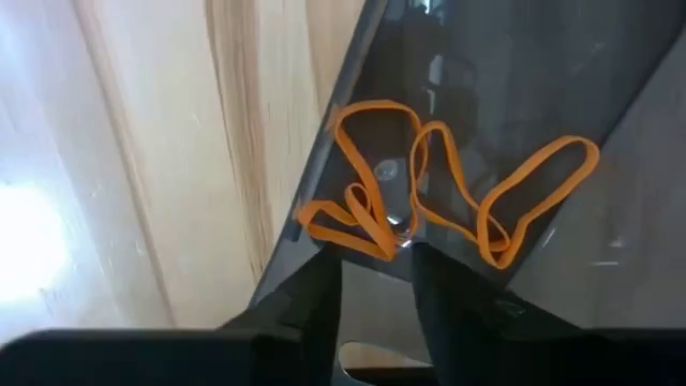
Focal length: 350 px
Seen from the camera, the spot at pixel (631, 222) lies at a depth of 0.181 m.
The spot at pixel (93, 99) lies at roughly 0.162 m from the camera.
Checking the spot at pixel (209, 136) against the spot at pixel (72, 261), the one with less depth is the spot at pixel (209, 136).
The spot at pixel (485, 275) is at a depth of 0.191 m.
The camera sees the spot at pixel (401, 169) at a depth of 0.170 m.
